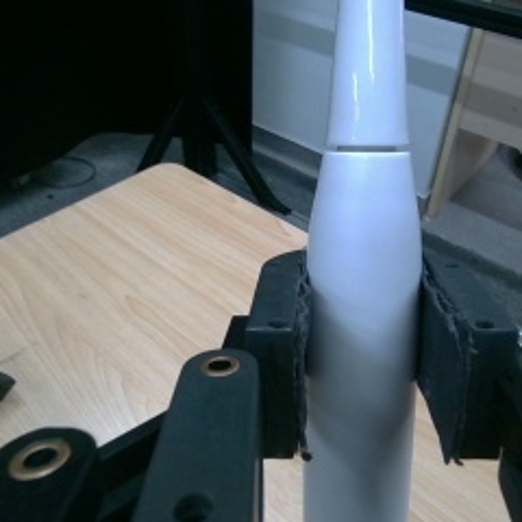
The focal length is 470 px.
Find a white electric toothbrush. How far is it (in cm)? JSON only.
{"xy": [366, 242], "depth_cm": 8.8}
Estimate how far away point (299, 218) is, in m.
1.527
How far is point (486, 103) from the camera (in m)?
1.258
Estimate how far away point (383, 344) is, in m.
0.091
